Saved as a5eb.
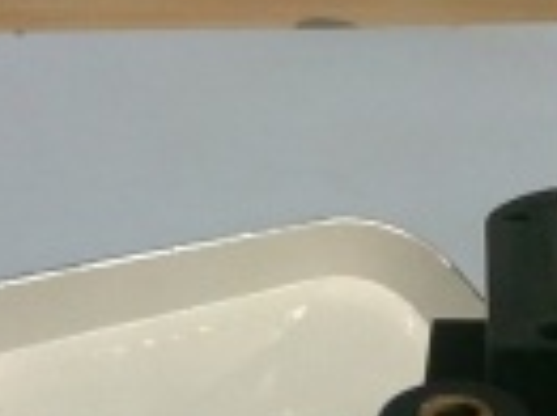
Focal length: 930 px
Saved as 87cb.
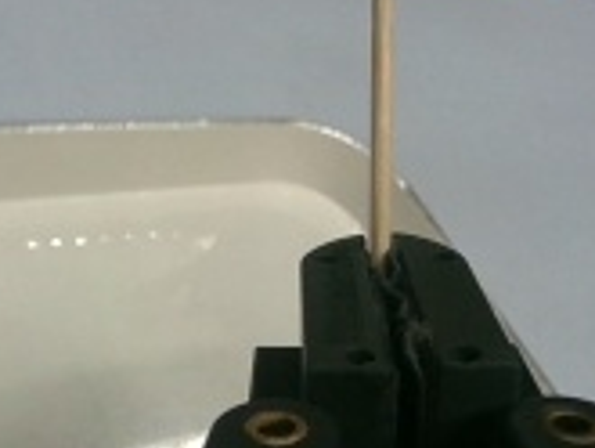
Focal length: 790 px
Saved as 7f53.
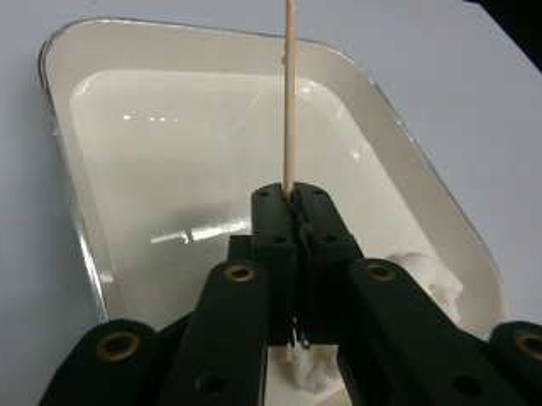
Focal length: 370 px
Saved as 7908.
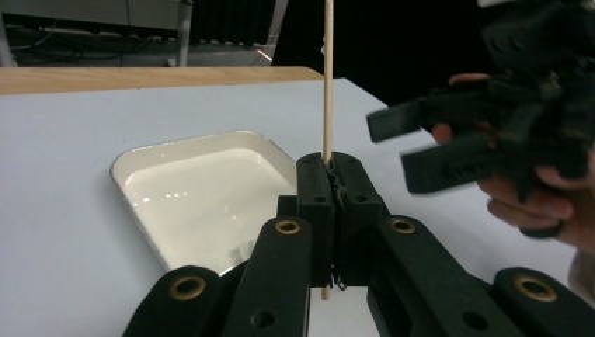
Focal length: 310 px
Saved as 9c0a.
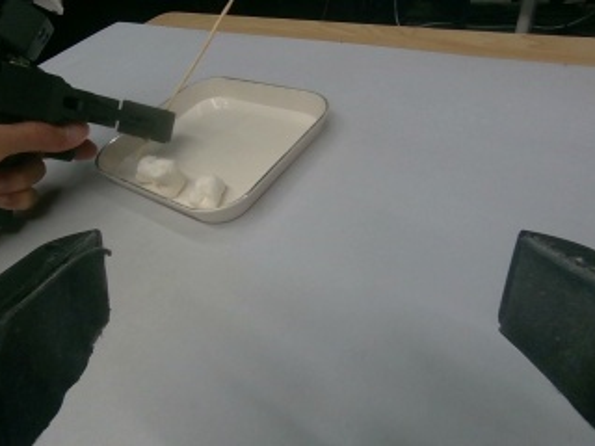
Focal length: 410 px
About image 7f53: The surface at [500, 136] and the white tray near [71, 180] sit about 288 mm from each other.
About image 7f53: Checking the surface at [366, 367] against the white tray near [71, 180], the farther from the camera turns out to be the white tray near [71, 180].
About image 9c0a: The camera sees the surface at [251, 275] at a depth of 232 mm.
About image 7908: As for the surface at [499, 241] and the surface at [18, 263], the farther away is the surface at [499, 241].
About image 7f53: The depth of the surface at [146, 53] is 144 mm.
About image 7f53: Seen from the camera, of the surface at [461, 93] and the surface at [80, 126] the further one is the surface at [461, 93].
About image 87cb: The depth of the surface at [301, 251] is 219 mm.
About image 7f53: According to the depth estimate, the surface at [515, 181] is 249 mm from the camera.
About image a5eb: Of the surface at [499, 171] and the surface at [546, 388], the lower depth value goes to the surface at [546, 388].
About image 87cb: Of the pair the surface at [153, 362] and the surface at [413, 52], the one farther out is the surface at [413, 52].
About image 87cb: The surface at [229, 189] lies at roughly 223 mm from the camera.
